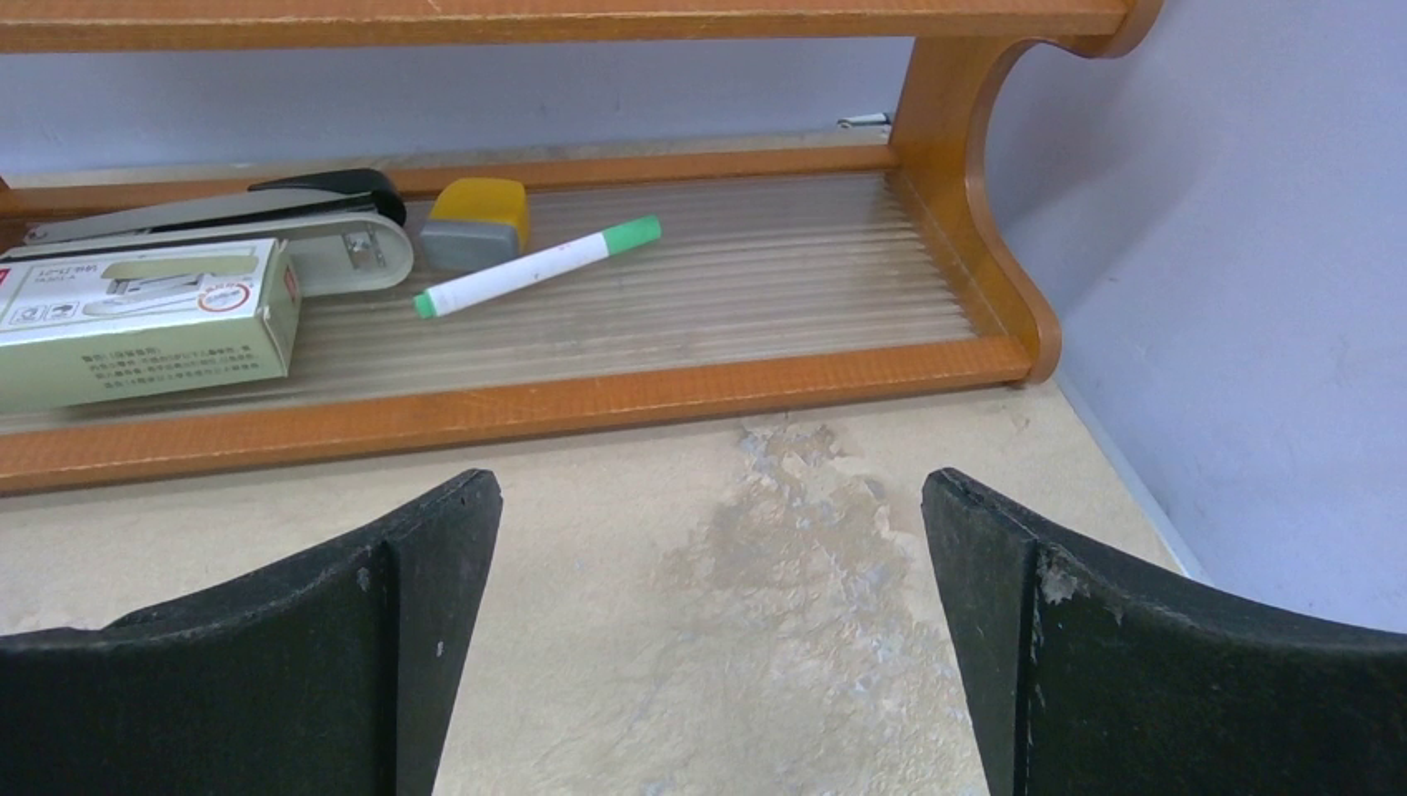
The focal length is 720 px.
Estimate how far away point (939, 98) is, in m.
0.366
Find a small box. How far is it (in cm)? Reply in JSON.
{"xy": [140, 324], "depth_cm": 25.4}
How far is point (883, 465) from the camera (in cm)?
30.6
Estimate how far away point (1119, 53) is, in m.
0.258
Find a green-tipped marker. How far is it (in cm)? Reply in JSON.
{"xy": [533, 266], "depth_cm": 33.1}
